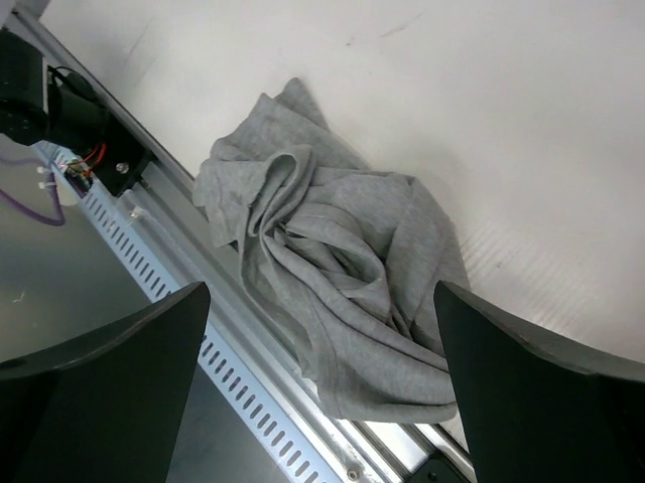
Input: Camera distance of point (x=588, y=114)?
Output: 11.3 inches
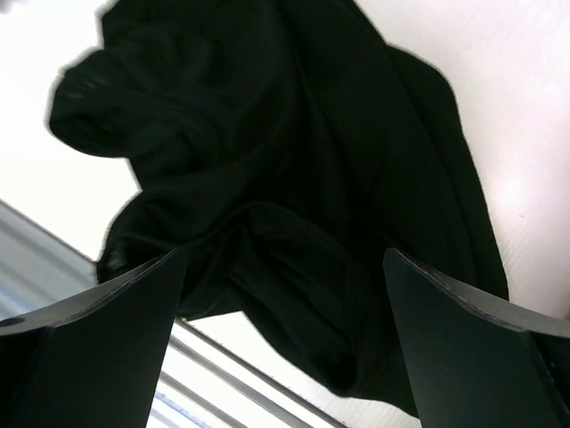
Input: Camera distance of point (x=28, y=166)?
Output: 10.4 inches
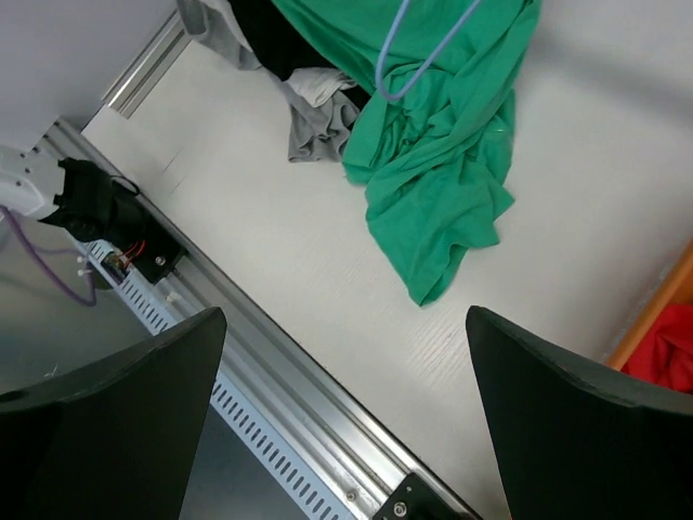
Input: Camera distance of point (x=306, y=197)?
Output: 22.4 inches
